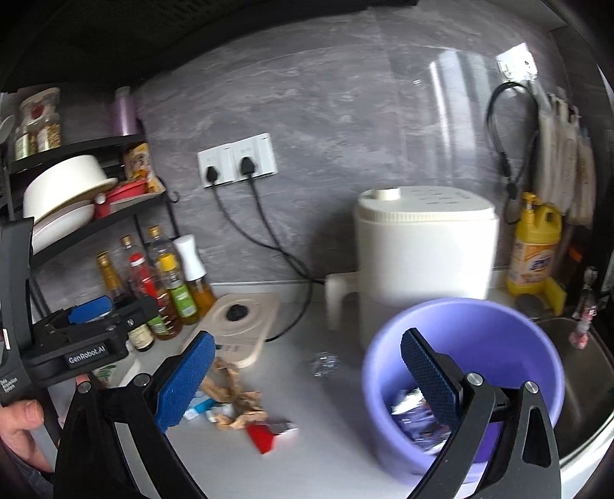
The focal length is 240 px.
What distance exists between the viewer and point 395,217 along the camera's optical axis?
0.238 metres

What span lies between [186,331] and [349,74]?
67.6 centimetres

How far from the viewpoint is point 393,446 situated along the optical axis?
10.8cm

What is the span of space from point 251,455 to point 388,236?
336mm

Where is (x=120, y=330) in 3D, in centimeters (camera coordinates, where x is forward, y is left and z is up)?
(11.0, 11.8, -4.2)

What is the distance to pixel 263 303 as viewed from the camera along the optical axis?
1.754ft

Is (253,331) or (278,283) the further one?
(278,283)

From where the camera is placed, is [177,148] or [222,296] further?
[222,296]

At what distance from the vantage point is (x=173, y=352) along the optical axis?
44.7cm

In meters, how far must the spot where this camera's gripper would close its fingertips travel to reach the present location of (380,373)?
0.109

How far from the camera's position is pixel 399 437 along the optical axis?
0.368 feet

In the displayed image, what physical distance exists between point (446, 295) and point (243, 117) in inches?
19.11

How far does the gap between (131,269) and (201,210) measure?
22.1 centimetres

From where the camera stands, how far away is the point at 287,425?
0.273m

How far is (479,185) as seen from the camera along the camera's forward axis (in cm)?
38.2

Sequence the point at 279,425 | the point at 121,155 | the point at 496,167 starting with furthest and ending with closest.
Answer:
the point at 121,155 → the point at 496,167 → the point at 279,425

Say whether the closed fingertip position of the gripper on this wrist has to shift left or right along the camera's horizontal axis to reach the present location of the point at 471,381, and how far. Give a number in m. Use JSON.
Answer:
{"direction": "right", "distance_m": 0.058}

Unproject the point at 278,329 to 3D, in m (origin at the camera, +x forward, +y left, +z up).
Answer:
(0.486, 0.061, -0.140)

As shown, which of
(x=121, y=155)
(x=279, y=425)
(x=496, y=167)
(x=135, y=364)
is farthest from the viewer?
(x=121, y=155)

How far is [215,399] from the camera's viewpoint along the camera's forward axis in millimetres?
308

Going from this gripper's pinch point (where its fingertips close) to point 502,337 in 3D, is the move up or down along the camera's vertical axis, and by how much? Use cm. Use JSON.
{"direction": "down", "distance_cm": 4.7}

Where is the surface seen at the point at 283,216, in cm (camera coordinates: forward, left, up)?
(49.6, 5.0, 10.1)

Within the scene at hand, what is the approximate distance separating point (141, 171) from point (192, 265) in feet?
0.937

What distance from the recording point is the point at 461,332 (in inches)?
8.88

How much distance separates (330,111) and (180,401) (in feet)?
1.555

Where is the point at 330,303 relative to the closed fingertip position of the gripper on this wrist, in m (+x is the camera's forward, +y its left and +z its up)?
(0.269, -0.039, -0.032)

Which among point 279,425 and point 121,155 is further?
point 121,155
